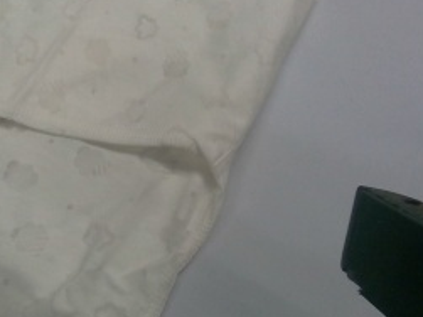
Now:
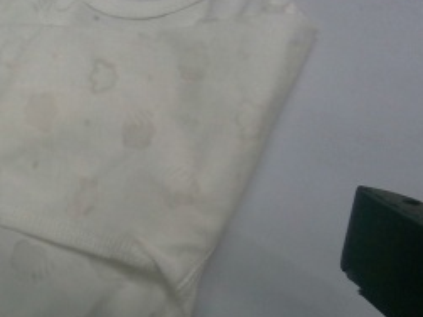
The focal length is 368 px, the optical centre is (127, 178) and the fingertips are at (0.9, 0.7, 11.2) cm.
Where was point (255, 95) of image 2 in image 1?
[270, 33]
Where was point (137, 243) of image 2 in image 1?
[182, 131]
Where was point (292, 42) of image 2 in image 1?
out of view
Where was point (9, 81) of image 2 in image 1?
[71, 30]
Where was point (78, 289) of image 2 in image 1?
[131, 178]
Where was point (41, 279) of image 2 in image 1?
[99, 173]
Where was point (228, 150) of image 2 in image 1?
[250, 72]
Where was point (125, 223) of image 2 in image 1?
[170, 122]
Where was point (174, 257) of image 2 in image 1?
[211, 141]
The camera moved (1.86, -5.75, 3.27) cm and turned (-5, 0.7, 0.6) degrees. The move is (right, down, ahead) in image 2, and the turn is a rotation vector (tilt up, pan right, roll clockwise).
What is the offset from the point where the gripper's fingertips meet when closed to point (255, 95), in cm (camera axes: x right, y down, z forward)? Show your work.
In image 1: (270, 33)
Lens distortion: small
With the camera's turn undone = (270, 33) rotated by (5, -0.7, -0.6) degrees = (269, -6)
Parallax in y = -6 - 95 = -101 px
Pixels from centre = -6 - 178 = -184 px
Depth = (focal length · move down - pixels from centre · move ahead) / parallax = (368 · (-5.75) - (-184) · 3.27) / (-101) = (-2116 - (-601.68)) / (-101) = -1514.32 / (-101) = 15.0 cm
Right of the camera = (x - centre x) · depth / focal length = (255 - 127) · 15.0 / 368 = 5.2 cm
Down from the camera = (y - centre y) · depth / focal length = (95 - 178) · 15.0 / 368 = -3.4 cm
From the fingertips = (right, down, depth) - fingertips = (5.2, -3.4, 15.0) - (0.9, 0.7, 11.2) = (4.3, -4.1, 3.8) cm
Is that point where the fingertips would close? no
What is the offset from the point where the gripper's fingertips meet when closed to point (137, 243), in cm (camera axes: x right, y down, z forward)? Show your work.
In image 1: (182, 131)
Lens distortion: small
With the camera's turn undone = (182, 131) rotated by (5, -0.7, -0.6) degrees = (178, 97)
Parallax in y = 97 - 243 = -146 px
Pixels from centre = 97 - 178 = -81 px
Depth = (focal length · move down - pixels from centre · move ahead) / parallax = (368 · (-5.75) - (-81) · 3.27) / (-146) = (-2116 - (-264.87)) / (-146) = -1851.13 / (-146) = 12.7 cm
Right of the camera = (x - centre x) · depth / focal length = (137 - 127) · 12.7 / 368 = 0.3 cm
Down from the camera = (y - centre y) · depth / focal length = (243 - 178) · 12.7 / 368 = 2.2 cm
From the fingertips = (right, down, depth) - fingertips = (0.3, 2.2, 12.7) - (0.9, 0.7, 11.2) = (-0.6, 1.5, 1.5) cm
Is that point where the fingertips would close? no
